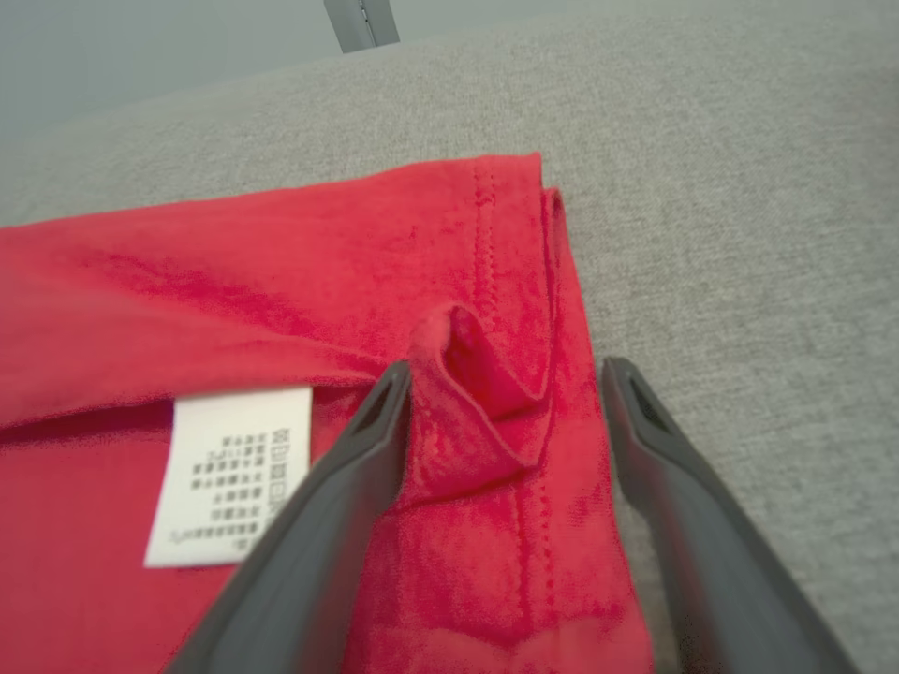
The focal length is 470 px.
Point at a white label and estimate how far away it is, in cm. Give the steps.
Pixel: (230, 474)
Edge pixels: (216, 565), (250, 392)
Size in pixels = sqrt((250 - 216)^2 + (565 - 392)^2) = 176 px
Real size: about 3.2 cm
Depth = focal length * real size / size in pixels = 470 * 3.2 / 176 = 8.5 cm
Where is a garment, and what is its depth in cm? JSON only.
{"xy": [220, 282], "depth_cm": 11.8}
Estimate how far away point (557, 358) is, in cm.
9.9
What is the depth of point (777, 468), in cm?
8.2
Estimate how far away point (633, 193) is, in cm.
13.0
